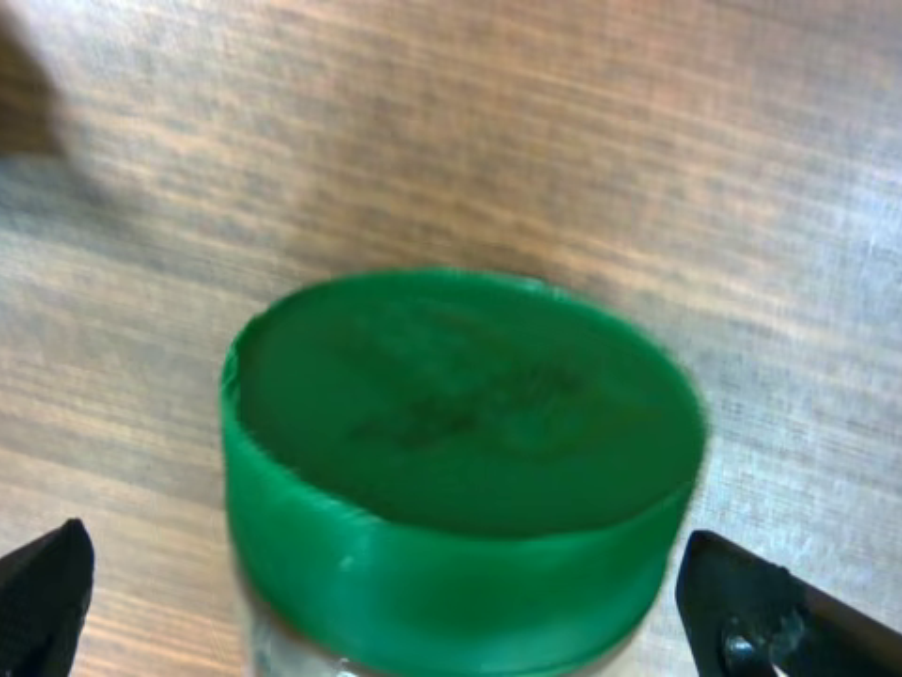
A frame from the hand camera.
With respect to the gripper tips, the lateral displacement of the round-topped container at (410, 572) is 4 mm to the right.
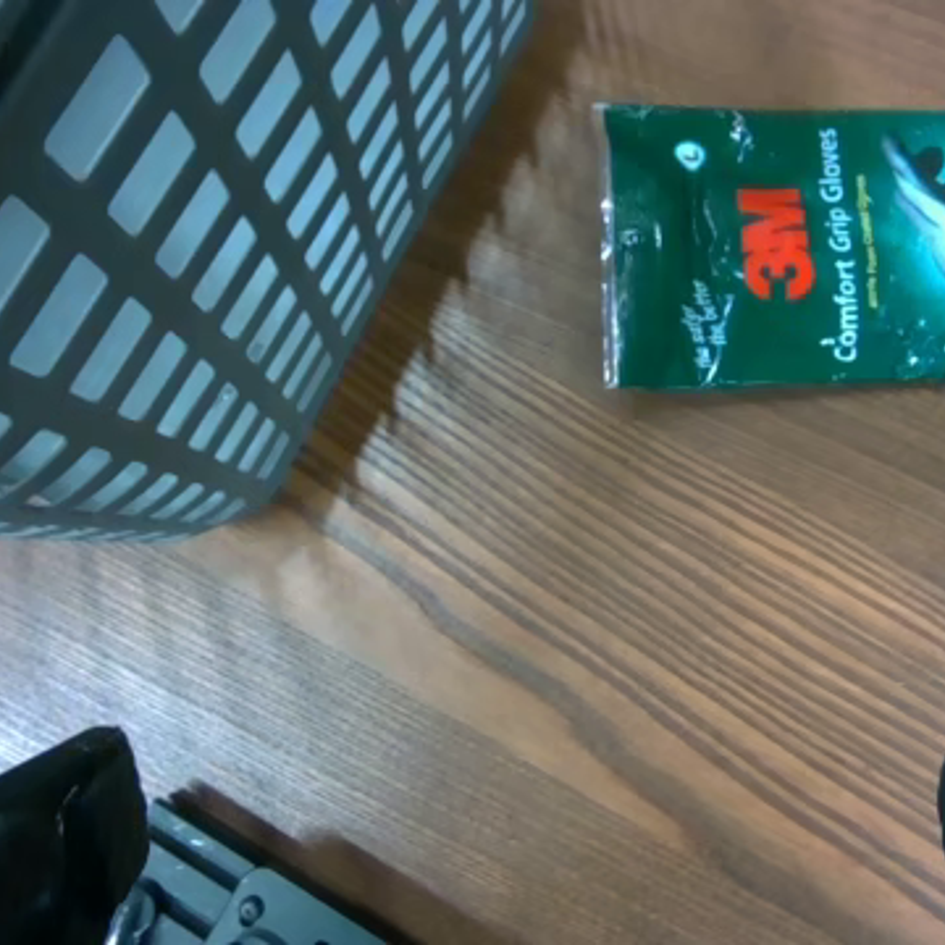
With respect to the gripper tips, the lateral displacement of the packet at (854, 248) is 133 mm to the right.
